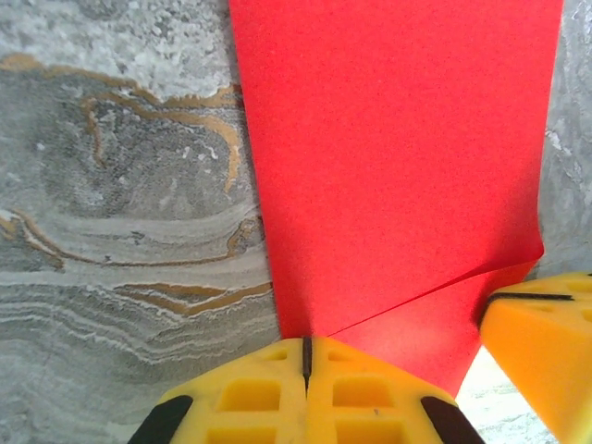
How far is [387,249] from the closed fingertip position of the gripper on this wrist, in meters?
0.036

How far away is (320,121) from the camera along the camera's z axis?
0.080m

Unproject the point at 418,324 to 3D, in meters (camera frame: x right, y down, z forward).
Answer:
(0.035, 0.030, 0.108)

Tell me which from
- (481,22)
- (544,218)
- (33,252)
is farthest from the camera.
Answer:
(544,218)

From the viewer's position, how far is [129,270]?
0.072 meters

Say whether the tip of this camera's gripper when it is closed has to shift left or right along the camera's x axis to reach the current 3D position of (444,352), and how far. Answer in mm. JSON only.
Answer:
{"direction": "right", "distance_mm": 45}

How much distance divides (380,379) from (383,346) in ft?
0.121

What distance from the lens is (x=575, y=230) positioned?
0.133m

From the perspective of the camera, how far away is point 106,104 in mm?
64

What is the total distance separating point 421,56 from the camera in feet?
0.286

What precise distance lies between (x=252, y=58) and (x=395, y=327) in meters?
0.080

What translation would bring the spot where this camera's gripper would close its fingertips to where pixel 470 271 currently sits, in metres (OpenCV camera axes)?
(0.051, -0.020, 0.020)

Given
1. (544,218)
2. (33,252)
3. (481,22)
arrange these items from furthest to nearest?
1. (544,218)
2. (481,22)
3. (33,252)

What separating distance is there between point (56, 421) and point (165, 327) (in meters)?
0.027

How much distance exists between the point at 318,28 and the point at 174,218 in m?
0.049

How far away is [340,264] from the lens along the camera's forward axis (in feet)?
0.302

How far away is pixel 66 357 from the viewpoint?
7.0cm

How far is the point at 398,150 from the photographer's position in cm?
9.1

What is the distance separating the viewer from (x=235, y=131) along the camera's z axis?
0.242ft

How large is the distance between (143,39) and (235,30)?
17mm

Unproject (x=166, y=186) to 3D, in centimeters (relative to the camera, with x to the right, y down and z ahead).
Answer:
(-2.6, -0.7, 7.1)

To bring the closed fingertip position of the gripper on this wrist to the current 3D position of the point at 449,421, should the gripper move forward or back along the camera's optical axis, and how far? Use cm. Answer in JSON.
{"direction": "back", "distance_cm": 3.7}

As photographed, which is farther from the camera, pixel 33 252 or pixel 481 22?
pixel 481 22

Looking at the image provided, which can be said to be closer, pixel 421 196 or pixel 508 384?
pixel 421 196

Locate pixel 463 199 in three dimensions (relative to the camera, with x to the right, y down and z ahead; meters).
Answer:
(0.047, -0.007, 0.104)

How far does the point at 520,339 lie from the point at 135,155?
0.362ft

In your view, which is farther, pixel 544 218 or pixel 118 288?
pixel 544 218
